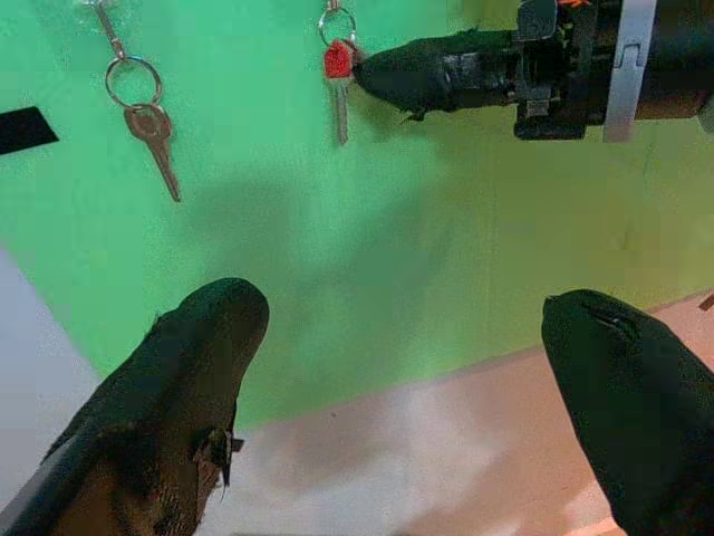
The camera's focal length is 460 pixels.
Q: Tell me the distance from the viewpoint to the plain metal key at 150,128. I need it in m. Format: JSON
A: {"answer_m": 0.212}
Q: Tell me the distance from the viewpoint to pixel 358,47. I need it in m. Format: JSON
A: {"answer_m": 0.213}
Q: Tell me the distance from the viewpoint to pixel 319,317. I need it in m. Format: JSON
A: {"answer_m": 0.304}
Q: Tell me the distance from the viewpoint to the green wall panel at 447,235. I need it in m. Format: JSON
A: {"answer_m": 0.289}
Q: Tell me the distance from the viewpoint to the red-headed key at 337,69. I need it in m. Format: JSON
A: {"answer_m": 0.210}
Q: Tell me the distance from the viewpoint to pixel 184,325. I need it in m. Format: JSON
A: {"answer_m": 0.079}
